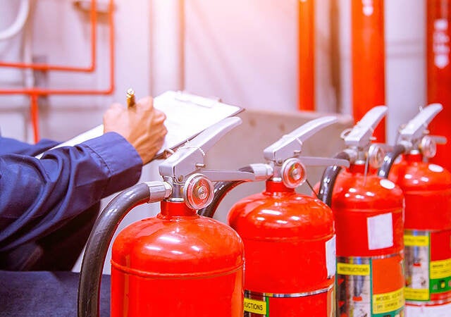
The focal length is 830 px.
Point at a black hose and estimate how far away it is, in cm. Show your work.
Position in the image: (330, 179)
Endpoints: (322, 201), (342, 151)
Span in the image = √((342 − 322)² + (201 − 151)²) = 54 px
Actual span ≈ 7.7 cm
Depth = focal length × actual span / span in the image = 830 × 7.7 / 54 = 118.4 cm
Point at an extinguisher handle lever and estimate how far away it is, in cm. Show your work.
Position in the image: (196, 150)
Endpoints: (163, 176), (237, 117)
Span in the image = √((237 − 163)² + (176 − 117)²) = 95 px
Actual span ≈ 11.7 cm
Depth = focal length × actual span / span in the image = 830 × 11.7 / 95 = 102.2 cm
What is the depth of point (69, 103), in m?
1.746
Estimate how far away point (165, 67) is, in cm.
176.0
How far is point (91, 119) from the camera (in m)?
1.794
